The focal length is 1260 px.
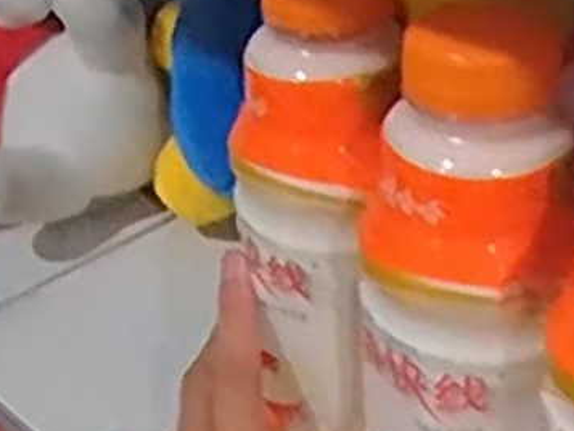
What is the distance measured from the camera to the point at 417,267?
1.219ft

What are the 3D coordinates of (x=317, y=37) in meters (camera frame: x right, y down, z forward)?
(0.009, -0.056, 0.404)

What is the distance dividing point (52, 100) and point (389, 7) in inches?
10.28

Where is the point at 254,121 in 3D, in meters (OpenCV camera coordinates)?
(-0.011, -0.031, 0.417)

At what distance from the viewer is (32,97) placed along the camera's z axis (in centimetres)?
61.4

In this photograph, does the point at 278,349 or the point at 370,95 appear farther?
the point at 278,349

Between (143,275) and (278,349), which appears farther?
(143,275)

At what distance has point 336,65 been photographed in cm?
40.6

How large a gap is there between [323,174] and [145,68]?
0.642 feet

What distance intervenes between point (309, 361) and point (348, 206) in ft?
0.235

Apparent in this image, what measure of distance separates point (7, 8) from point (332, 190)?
28.8 centimetres

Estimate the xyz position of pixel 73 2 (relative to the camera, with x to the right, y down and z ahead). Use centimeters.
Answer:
(-10.2, -10.2, 59.5)

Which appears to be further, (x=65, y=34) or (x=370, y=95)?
(x=65, y=34)

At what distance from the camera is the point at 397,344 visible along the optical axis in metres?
0.378

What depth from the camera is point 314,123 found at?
1.334 feet

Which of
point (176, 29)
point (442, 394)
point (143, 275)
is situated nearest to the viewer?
point (442, 394)

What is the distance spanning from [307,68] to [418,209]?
0.073 m

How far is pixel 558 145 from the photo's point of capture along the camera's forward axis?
355 millimetres

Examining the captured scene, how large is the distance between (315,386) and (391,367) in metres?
0.071

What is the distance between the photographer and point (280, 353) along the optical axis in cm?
45.4

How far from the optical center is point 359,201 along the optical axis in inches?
15.66

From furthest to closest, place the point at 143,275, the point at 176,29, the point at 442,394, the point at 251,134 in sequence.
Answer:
the point at 143,275 → the point at 176,29 → the point at 251,134 → the point at 442,394

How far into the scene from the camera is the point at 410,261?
1.225 feet
